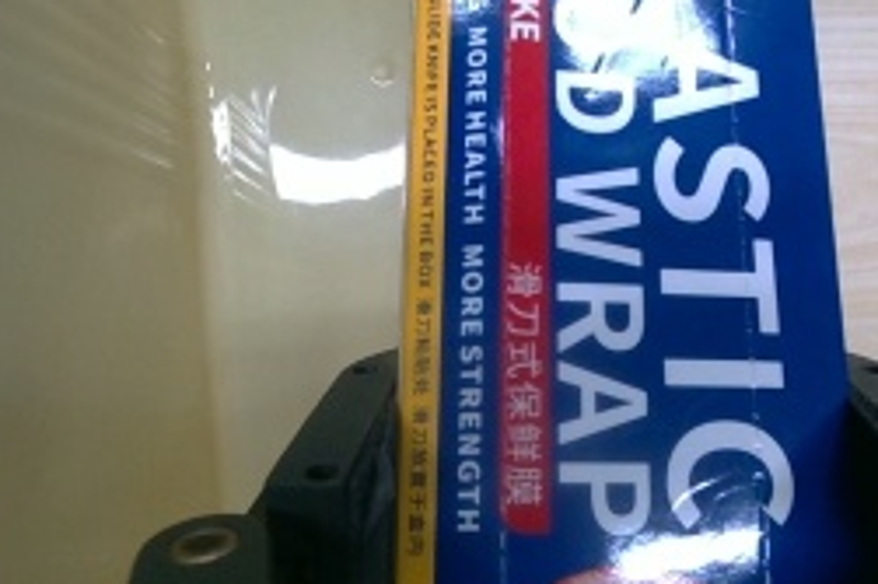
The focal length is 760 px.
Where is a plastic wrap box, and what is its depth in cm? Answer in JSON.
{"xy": [634, 372], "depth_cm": 8.6}
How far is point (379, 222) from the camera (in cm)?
28.7
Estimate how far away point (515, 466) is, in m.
0.083
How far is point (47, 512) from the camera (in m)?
0.163
